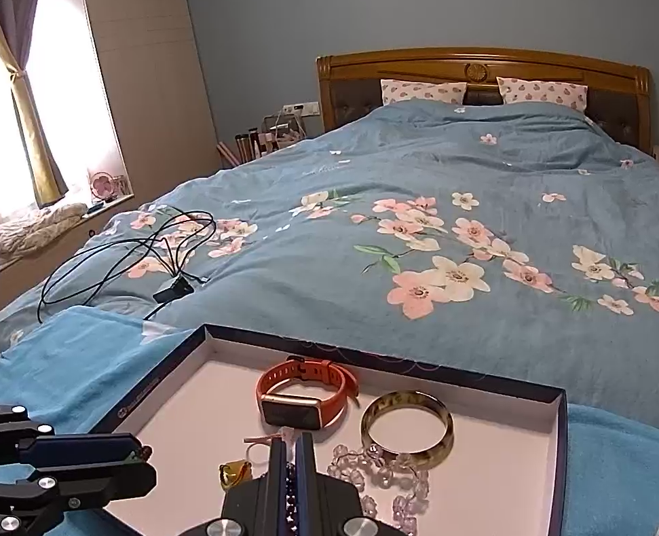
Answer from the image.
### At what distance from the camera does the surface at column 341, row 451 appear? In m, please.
Around 0.25 metres.

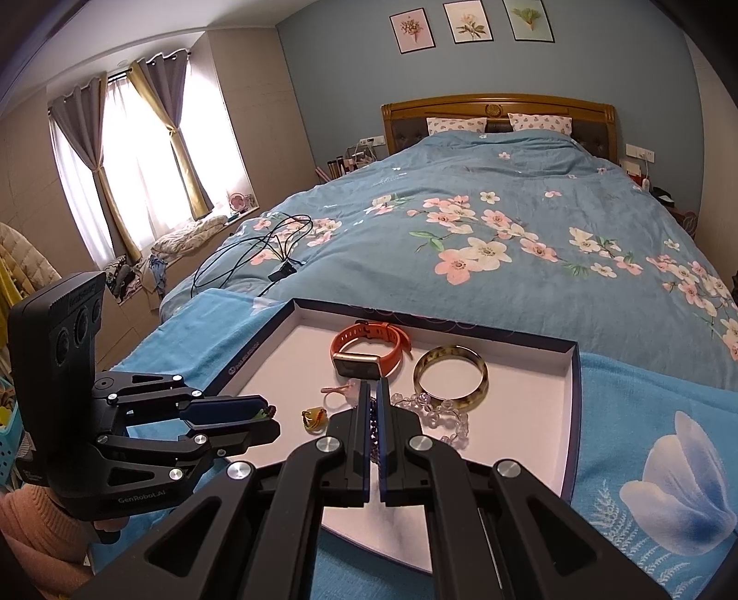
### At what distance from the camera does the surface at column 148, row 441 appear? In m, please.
Around 0.10 metres.

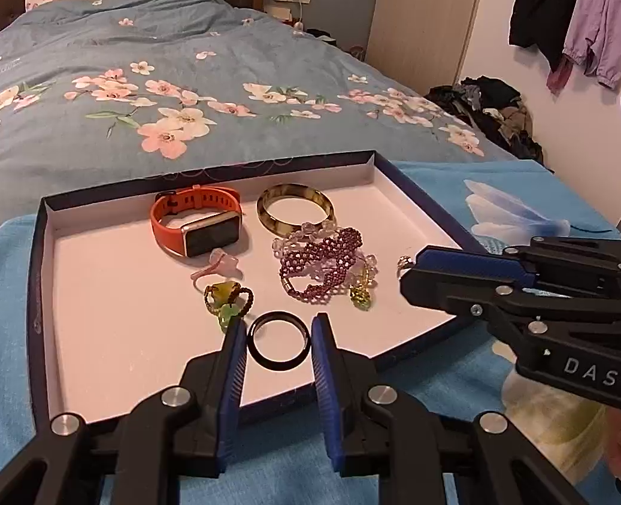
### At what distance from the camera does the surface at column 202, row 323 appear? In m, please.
Around 0.21 metres.

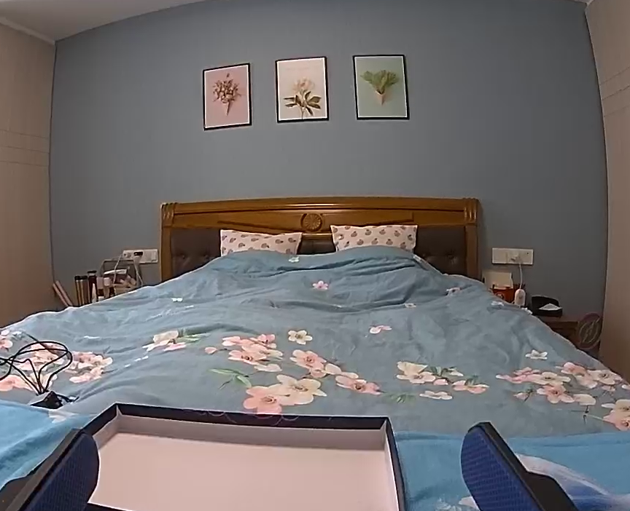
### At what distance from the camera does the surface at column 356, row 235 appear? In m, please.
Around 2.28 metres.

